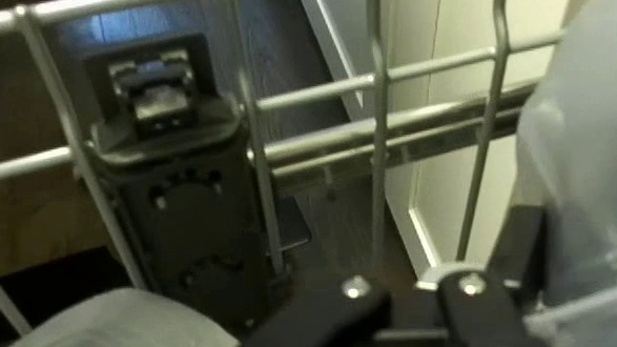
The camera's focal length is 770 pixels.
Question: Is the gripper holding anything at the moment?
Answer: No object can be clearly seen in the gripper's grasp.

Question: Checking: how far is the point located at [184, 223] from my camera right now (inches)?
Answer: 10.2 inches.

Question: What's the extra depth of point [212, 218] beyond point [351, 292] (inches)?
Answer: 5.5 inches.

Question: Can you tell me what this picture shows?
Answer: It shows a close-up of a metal wire rack with a dark plastic fitting at the left, a metal rail behind it, and pale panels and a dark floor beyond.

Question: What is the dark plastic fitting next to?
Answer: It is right next to the metal wires of the rack.

